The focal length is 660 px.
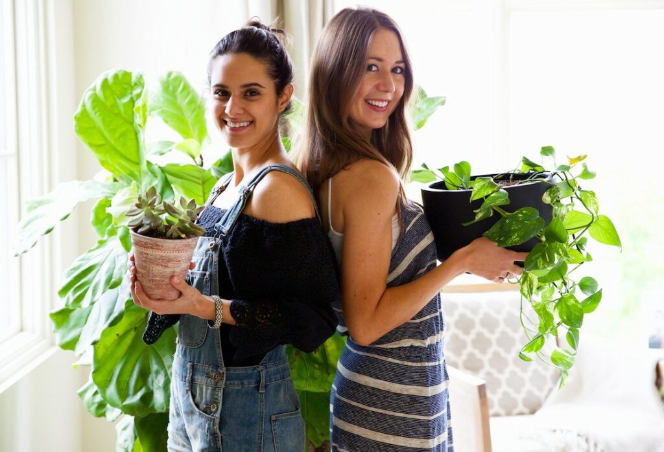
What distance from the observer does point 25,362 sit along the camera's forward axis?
2082 millimetres

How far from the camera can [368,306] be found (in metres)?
1.28

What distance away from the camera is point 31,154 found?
2.19 metres

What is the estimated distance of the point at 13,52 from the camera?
7.09ft

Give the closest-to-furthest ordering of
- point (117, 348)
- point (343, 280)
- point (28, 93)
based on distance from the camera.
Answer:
1. point (343, 280)
2. point (117, 348)
3. point (28, 93)

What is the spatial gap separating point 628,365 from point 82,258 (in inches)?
86.9

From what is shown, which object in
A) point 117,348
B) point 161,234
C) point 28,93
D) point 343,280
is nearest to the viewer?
point 161,234

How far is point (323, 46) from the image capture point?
1.37 metres

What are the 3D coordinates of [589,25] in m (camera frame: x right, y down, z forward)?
(1.31, -1.02, 3.35)

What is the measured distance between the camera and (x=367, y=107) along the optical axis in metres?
1.35

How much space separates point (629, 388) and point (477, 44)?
5.71ft

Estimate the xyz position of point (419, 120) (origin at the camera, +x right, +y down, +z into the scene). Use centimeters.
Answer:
(25, -30, 188)

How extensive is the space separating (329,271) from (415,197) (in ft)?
7.27

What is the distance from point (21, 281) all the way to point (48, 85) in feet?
2.21

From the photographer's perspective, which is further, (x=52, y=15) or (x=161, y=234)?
(x=52, y=15)

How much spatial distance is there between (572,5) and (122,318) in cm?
277

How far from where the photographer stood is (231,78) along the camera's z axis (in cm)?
123

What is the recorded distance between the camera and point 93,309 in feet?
5.08

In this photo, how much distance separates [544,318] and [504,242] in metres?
0.17

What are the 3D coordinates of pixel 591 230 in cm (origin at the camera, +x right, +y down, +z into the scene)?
(48, 1, 123)

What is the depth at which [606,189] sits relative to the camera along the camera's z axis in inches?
137

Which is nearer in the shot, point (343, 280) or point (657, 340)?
point (343, 280)

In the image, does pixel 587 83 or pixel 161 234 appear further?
pixel 587 83
